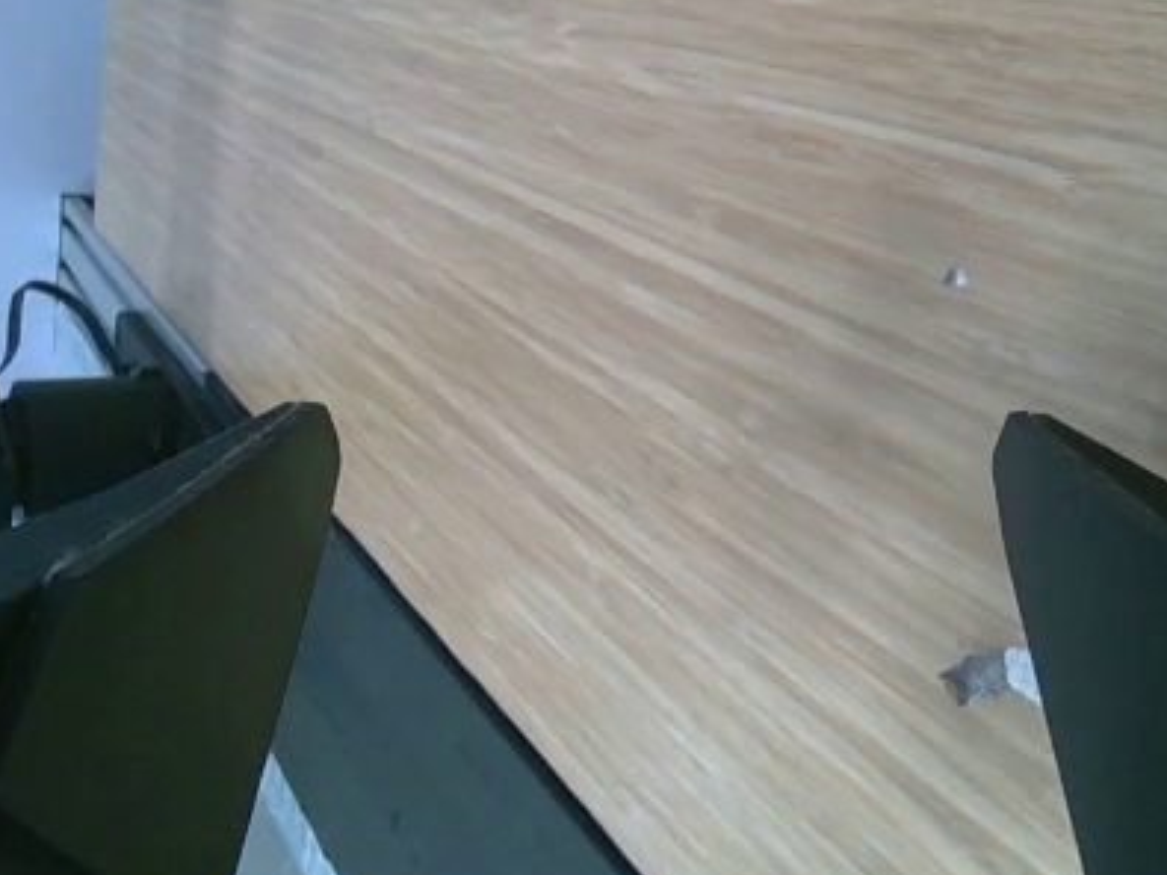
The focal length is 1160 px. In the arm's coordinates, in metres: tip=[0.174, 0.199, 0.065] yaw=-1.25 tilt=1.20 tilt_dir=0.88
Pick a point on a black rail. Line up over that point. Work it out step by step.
Black rail: pixel (468, 838)
Spot straight below the gripper: (943, 426)
Error right in the image ≈ -0.158 m
Error up in the image ≈ -0.118 m
Image right, in the arm's axes = (cos(yaw), sin(yaw)) = (cos(-1.25), sin(-1.25)) = (0.315, -0.949)
Image up, in the arm's axes = (-sin(yaw), cos(yaw)) = (0.949, 0.315)
Move = error right * image right + error up * image up = -0.158 * (0.315, -0.949) + (-0.118) * (0.949, 0.315) = (-0.162, 0.113) m
Goal = tip + move = (0.174, 0.199) + (-0.162, 0.113) = (0.012, 0.312) m
Length of the move = sqrt((-0.162)^2 + 0.113^2) = 0.198 m
Lined up before the move (within 0.02 m)? 0.198 >= 0.02, so no
